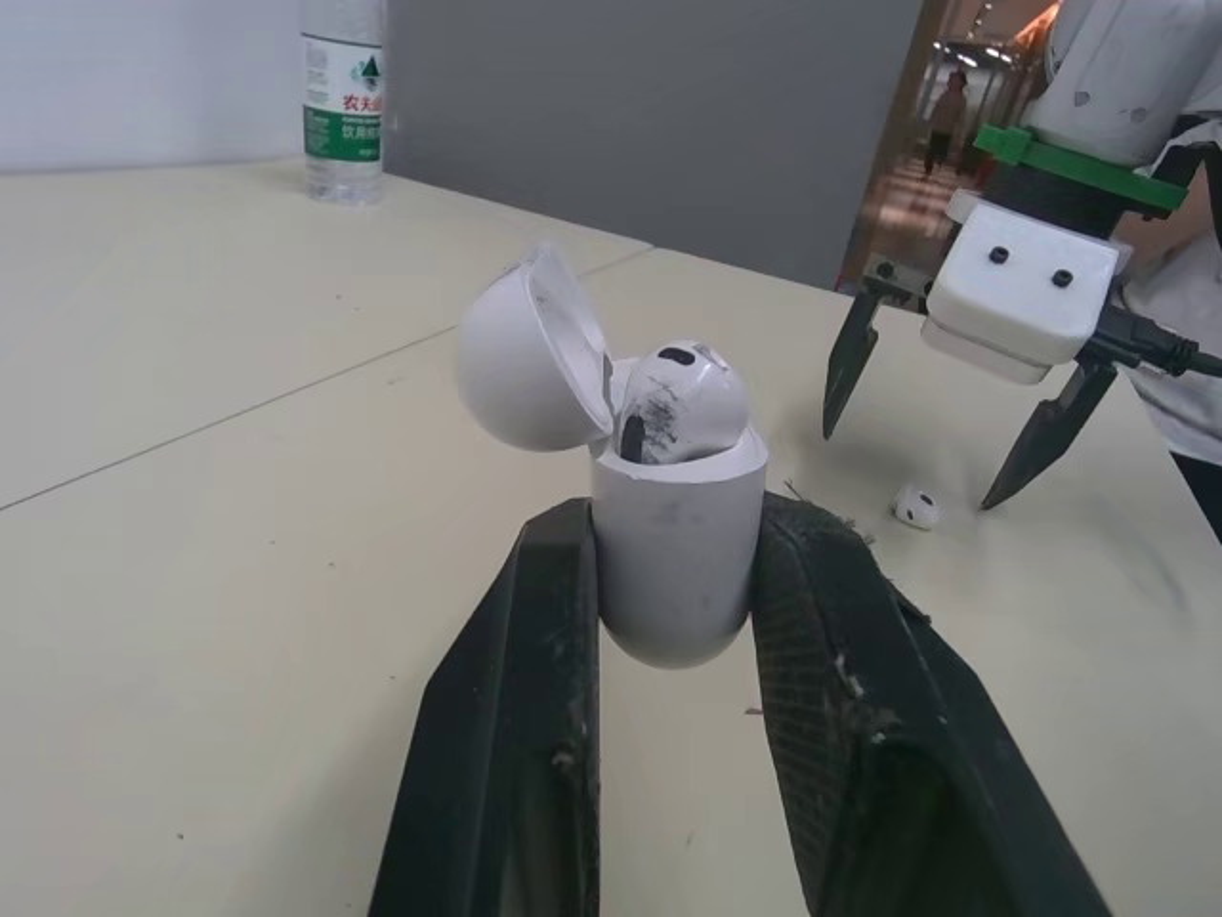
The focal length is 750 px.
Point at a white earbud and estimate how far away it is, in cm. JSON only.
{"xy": [684, 411], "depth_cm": 7.8}
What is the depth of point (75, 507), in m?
0.237
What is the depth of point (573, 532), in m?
0.081
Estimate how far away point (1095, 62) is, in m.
0.236
